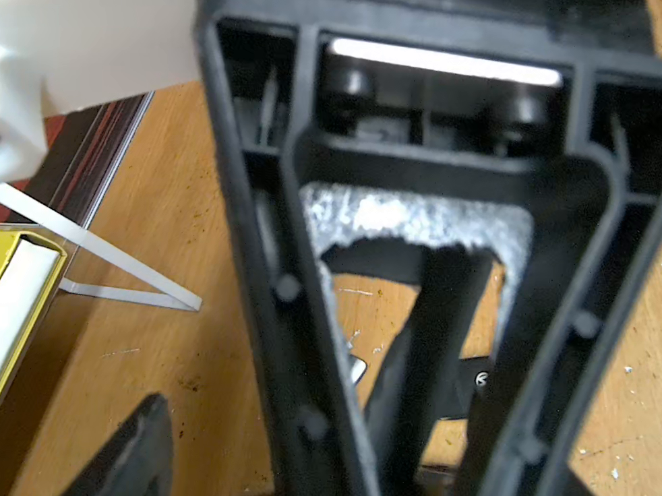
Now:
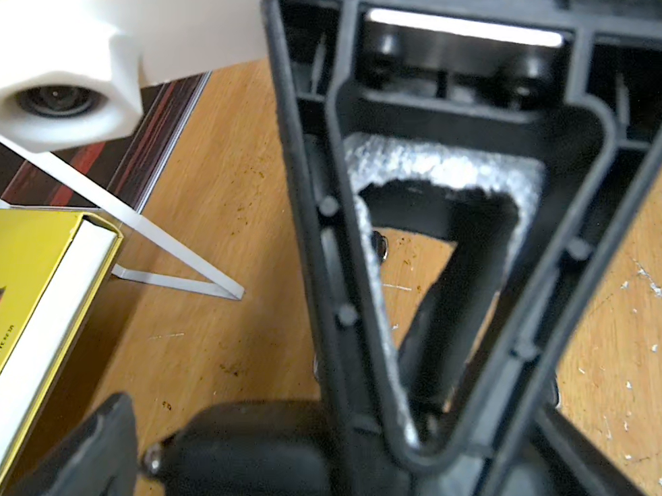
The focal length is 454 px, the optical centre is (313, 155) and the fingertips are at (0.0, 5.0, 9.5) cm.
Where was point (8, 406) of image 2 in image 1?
out of view
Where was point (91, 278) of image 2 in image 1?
[32, 302]
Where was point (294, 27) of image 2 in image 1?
[237, 61]
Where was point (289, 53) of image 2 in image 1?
[232, 92]
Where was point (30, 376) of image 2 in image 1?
out of view
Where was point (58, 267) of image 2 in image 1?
out of view
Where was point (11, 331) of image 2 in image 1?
out of view
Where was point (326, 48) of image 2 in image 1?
[278, 84]
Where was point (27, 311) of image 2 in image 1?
out of view
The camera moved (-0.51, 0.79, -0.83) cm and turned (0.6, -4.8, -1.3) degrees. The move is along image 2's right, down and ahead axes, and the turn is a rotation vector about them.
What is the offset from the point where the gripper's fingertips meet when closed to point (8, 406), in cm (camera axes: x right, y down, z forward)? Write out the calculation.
In image 1: out of view, so can't triangulate
Estimated depth ≈ 26.6 cm
Right of the camera ≈ -18.0 cm
Down from the camera ≈ 13.8 cm
Offset = (right, down, depth) − fingertips = (-18.0, 13.8, 26.6) − (0.0, 5.0, 9.5) = (-18.0, 8.8, 17.1) cm
Between the fingers? no
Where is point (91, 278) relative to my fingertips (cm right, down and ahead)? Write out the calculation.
In image 1: (32, 302)
Lens distortion: small, but non-square pixels can throw off triangulation
Estimated depth ≈ 31.2 cm
Right of the camera ≈ -15.3 cm
Down from the camera ≈ 8.0 cm
Offset = (right, down, depth) − fingertips = (-15.3, 8.0, 31.2) − (0.0, 5.0, 9.5) = (-15.3, 3.0, 21.7) cm
Between the fingers? no
